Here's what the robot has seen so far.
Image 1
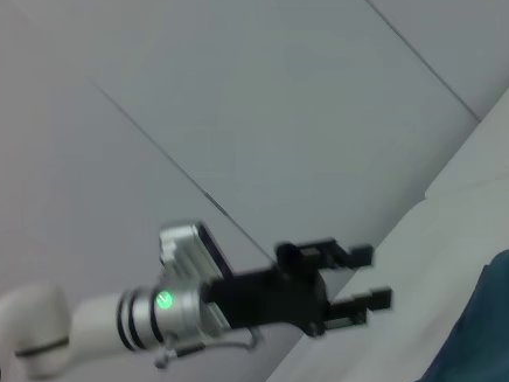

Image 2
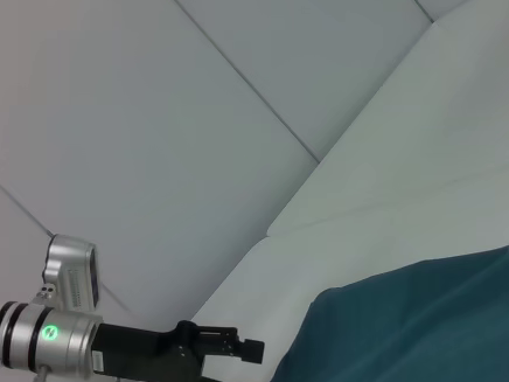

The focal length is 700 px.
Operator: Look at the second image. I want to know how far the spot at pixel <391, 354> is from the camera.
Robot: I'd say 0.52 m.
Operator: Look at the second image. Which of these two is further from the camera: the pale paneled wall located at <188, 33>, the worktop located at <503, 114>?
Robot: The pale paneled wall is further.
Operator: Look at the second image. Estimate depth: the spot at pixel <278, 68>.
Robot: Somewhere near 1.21 m.
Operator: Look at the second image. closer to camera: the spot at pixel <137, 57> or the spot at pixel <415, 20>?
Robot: The spot at pixel <137, 57> is nearer.
